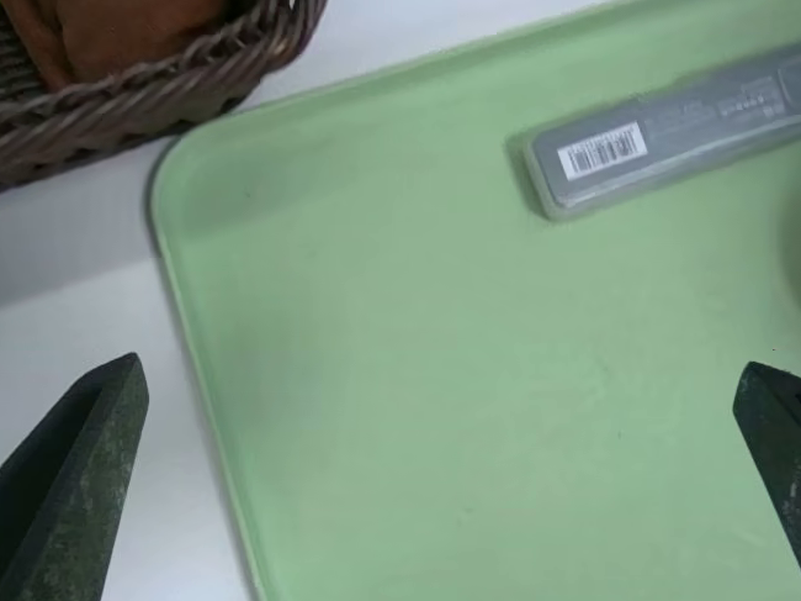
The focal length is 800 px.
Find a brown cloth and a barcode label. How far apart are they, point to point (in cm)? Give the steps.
Brown cloth: at (107, 12), depth ≈ 26.7 cm
Barcode label: at (594, 154), depth ≈ 31.6 cm
Gap in the image plane ≈ 18.1 cm
Depth gap = 31.6 - 26.7 = 4.9 cm
Distance = √(gap in the image plane² + depth gap²) = √(18.1² + 4.9²) = 18.8 cm
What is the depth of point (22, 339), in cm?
33.6
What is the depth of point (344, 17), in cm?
34.5
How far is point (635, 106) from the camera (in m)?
0.32
